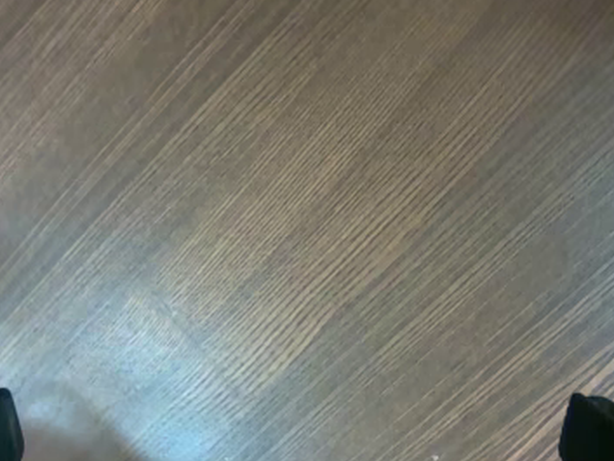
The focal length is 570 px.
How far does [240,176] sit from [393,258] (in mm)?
98

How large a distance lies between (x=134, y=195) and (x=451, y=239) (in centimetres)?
18.5

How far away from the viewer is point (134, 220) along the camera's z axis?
337mm

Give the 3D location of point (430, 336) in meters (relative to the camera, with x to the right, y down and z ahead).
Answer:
(0.068, 0.058, 0.313)

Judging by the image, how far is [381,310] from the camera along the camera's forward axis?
1.037 ft

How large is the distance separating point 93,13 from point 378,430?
297 mm

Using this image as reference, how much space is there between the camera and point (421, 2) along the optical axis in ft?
0.993

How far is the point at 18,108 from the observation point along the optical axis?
0.346 meters

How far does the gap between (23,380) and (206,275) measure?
5.49 inches

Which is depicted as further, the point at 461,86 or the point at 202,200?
the point at 202,200

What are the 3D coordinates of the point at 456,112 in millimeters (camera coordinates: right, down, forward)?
(81, -64, 303)

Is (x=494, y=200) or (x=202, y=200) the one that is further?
(x=202, y=200)

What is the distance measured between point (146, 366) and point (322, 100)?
0.189 meters

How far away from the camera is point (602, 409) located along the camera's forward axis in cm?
8.6

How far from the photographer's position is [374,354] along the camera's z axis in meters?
0.318

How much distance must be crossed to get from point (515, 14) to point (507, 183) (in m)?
0.090

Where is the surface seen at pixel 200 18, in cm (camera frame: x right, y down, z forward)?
(-6.2, -12.3, 32.3)

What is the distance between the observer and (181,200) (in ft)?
1.088

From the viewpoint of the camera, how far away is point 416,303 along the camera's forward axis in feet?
1.027

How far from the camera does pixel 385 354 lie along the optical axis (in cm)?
31.8
